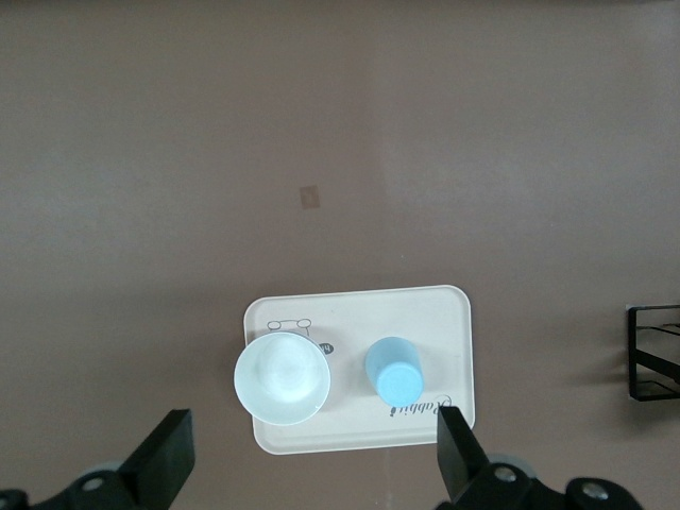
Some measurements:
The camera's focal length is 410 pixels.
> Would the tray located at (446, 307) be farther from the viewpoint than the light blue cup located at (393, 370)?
Yes.
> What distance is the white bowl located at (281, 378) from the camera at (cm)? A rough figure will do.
55 cm.
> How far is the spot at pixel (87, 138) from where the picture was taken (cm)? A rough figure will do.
54 cm.
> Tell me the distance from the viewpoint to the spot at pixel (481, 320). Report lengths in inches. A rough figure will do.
22 in.
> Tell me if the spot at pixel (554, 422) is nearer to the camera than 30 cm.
No.
